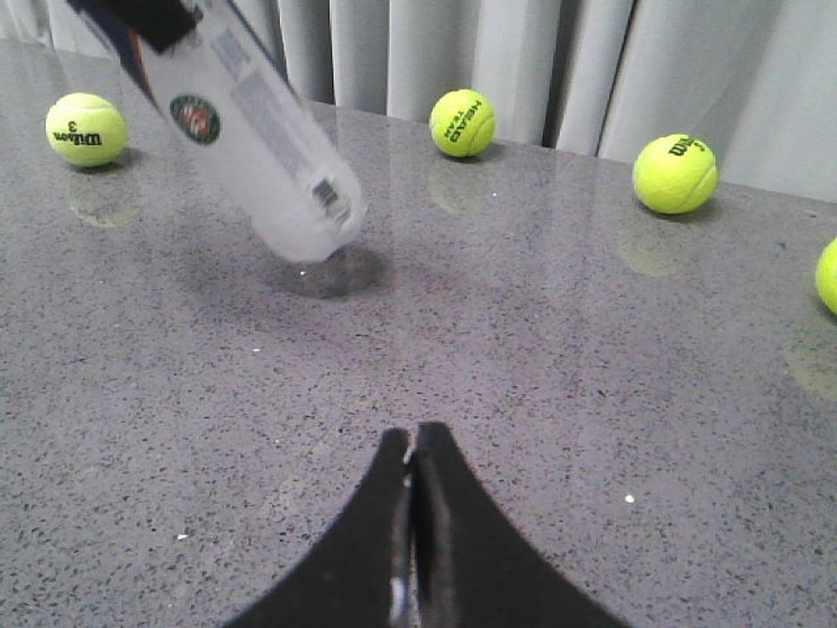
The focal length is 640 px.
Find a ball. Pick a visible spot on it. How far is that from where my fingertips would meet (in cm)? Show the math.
Where the fingertips would meet: at (430, 475), depth ≈ 11.7 cm
Ball: at (85, 127), depth ≈ 59.3 cm
Forward = object depth - fingertip depth = 59.3 - 11.7 = 47.6 cm
Right of the fingertips ≈ -30.3 cm
Down from the fingertips ≈ -18.8 cm
Total distance = √(forward² + right² + down²) = √(47.6² + (-30.3)² + (-18.8)²) = 59.5 cm
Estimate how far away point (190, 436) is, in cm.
34.5
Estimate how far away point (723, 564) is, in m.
0.289
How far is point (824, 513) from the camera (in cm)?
31.3
